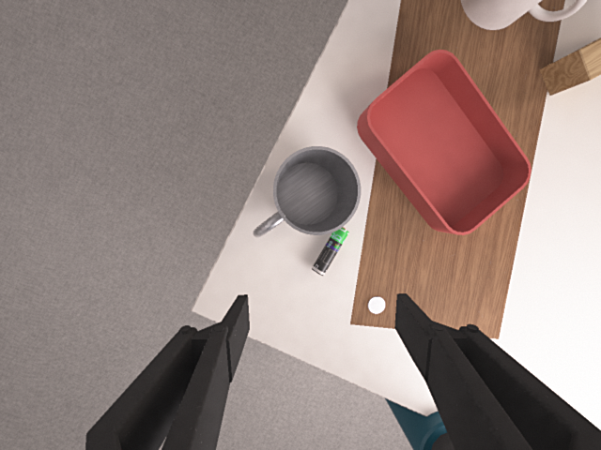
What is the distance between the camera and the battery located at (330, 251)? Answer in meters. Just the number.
0.342
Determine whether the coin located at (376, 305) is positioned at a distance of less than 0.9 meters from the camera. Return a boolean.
true
